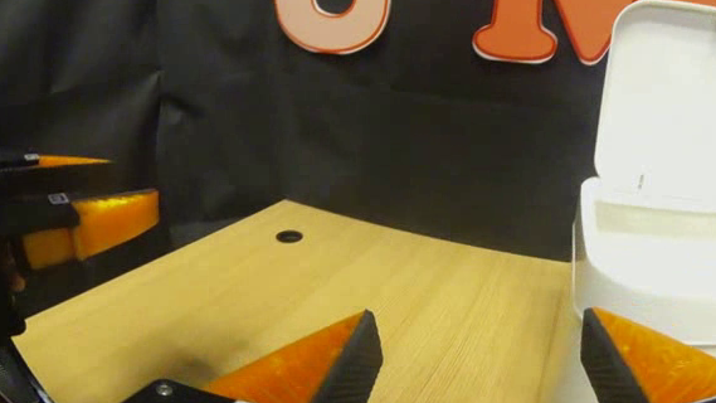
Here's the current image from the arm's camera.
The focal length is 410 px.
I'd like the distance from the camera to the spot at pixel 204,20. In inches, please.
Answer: 26.5 in
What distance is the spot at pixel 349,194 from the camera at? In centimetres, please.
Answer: 81.2 cm
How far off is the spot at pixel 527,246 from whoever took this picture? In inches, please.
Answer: 25.3 in
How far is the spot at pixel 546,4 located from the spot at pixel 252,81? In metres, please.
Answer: 0.570 m
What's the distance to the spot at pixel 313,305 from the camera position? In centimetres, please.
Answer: 56.5 cm
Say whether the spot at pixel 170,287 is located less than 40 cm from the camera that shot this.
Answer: no
